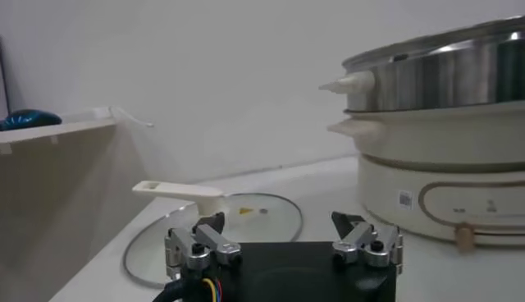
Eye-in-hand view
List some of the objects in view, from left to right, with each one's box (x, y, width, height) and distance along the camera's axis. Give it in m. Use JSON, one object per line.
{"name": "white shelf", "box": [0, 108, 116, 46], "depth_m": 0.713}
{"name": "blue computer mouse", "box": [2, 109, 60, 21], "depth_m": 0.521}
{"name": "glass pot lid", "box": [123, 193, 180, 96], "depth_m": 0.440}
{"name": "white electric steamer pot", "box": [320, 17, 205, 228], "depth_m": 0.273}

